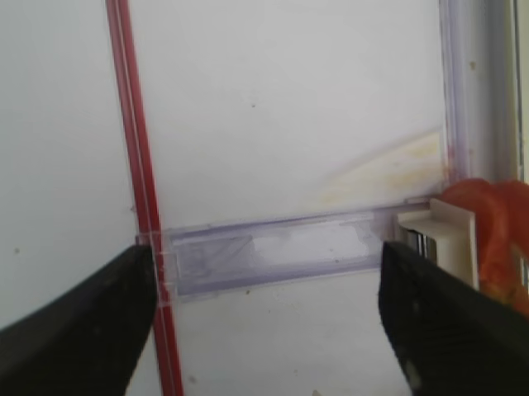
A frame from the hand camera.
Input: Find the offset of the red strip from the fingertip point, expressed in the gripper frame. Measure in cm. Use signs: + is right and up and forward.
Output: [-7.0, 6.1, 10.7]
